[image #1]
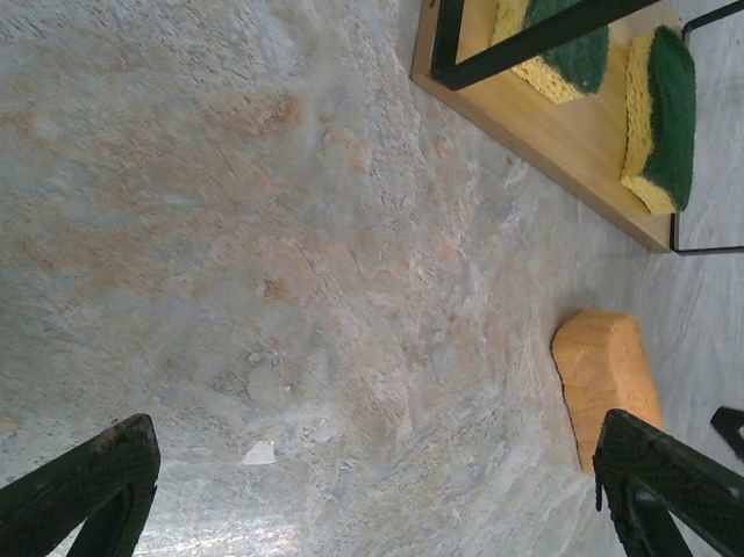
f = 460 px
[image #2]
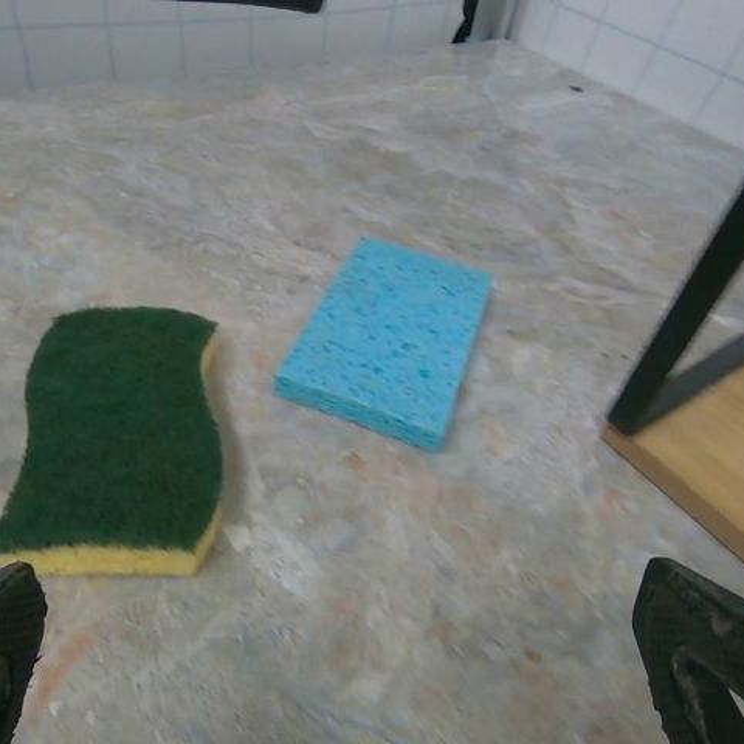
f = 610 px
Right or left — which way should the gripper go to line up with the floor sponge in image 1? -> right
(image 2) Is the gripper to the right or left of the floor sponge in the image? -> right
